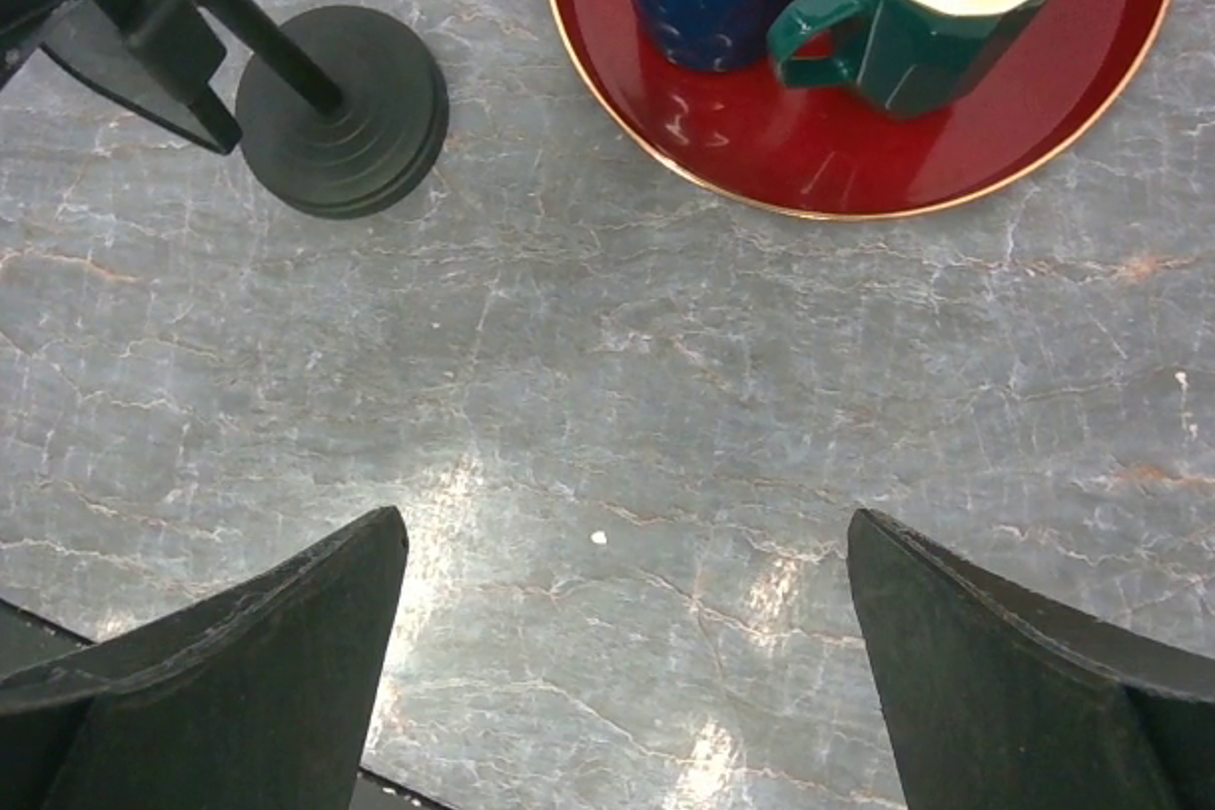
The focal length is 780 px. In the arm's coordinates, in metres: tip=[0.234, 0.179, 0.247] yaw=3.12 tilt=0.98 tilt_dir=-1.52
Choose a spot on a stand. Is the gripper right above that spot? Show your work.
Stand: at (344, 112)
Where the gripper would land: (677, 513)
Gap right in the image ≈ -0.163 m
Gap up in the image ≈ 0.201 m
Image right, in the arm's axes = (cos(yaw), sin(yaw)) = (cos(3.12), sin(3.12)) = (-1.000, 0.022)
Image up, in the arm's axes = (-sin(yaw), cos(yaw)) = (-0.022, -1.000)
Move = gap right × image right + gap up × image up = -0.163 × (-1.000, 0.022) + 0.201 × (-0.022, -1.000) = (0.159, -0.205) m
Goal = tip + move = (0.234, 0.179) + (0.159, -0.205) = (0.393, -0.026) m
Length of the move = √(0.159² + (-0.205)²) = 0.259 m
Lined up (within 0.02 m)? 0.259 ≥ 0.02, so no
